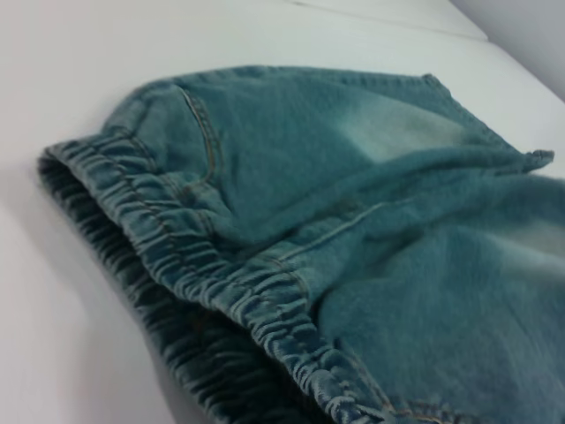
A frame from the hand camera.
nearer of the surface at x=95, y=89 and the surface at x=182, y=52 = The surface at x=95, y=89
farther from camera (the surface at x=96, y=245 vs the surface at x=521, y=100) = The surface at x=521, y=100
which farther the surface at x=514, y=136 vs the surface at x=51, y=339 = The surface at x=514, y=136
